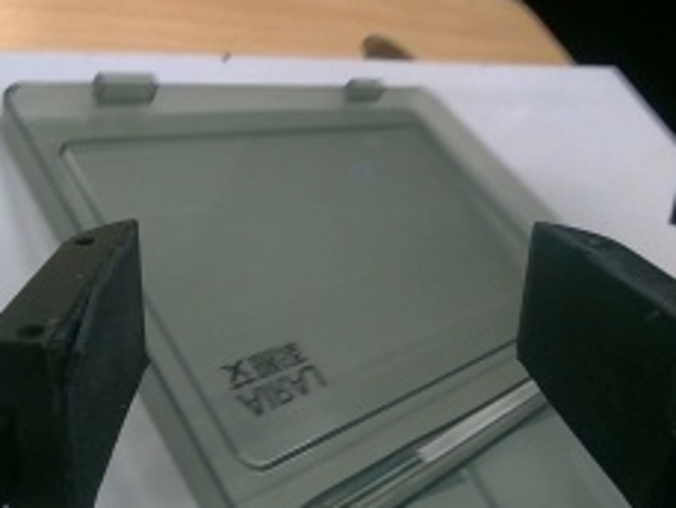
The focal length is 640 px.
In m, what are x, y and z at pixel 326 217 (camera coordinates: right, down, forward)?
(-0.005, -0.013, 0.232)

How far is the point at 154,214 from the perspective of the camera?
0.187 meters

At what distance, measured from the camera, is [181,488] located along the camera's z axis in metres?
0.148

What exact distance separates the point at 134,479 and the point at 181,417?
0.018 metres

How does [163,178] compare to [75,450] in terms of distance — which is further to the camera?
[163,178]

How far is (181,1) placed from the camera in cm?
29.5

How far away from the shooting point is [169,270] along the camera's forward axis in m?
0.179

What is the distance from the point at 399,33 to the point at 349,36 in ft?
0.165

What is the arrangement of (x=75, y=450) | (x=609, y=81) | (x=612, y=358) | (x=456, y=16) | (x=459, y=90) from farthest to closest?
1. (x=609, y=81)
2. (x=456, y=16)
3. (x=459, y=90)
4. (x=612, y=358)
5. (x=75, y=450)

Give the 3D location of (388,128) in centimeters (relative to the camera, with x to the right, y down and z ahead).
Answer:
(2.1, -5.6, 29.0)

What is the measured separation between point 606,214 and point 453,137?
0.117 m

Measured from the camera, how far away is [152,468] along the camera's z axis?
146mm

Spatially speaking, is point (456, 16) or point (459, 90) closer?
point (459, 90)

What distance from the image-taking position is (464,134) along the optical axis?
1.072ft

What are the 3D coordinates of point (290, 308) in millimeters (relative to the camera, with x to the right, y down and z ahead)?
(-15, 17, 197)

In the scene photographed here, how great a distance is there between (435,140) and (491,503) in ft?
0.554

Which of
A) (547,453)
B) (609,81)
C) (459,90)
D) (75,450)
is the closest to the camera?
(75,450)

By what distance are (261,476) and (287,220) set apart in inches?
3.91

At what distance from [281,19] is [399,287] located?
0.590 ft

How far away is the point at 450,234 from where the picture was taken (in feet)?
0.890

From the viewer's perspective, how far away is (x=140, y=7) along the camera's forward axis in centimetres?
27.5

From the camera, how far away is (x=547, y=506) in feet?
0.613

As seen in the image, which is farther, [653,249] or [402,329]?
[653,249]
